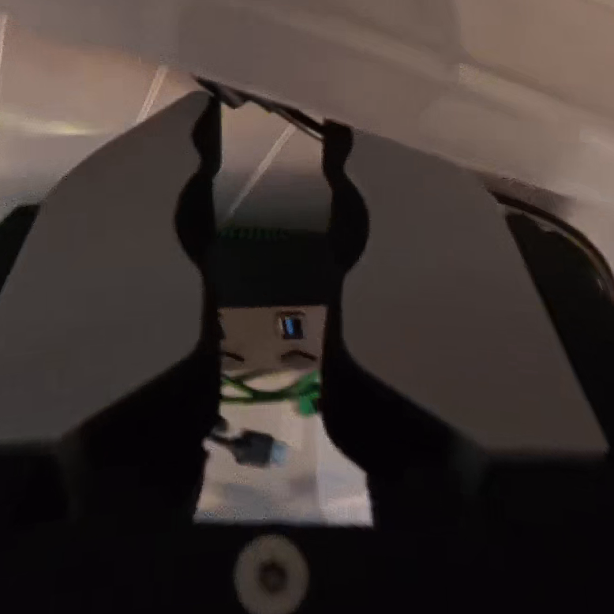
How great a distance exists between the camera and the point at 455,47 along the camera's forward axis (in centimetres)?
6.6

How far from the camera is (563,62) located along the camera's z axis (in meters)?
0.074

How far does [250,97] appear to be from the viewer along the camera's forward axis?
0.126m

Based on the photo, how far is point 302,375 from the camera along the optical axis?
303 millimetres

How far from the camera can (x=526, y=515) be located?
0.222 ft

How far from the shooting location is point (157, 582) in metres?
0.057

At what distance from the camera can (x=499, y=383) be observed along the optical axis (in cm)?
7.7

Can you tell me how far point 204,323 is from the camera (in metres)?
0.079

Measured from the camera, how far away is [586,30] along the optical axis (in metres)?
0.078
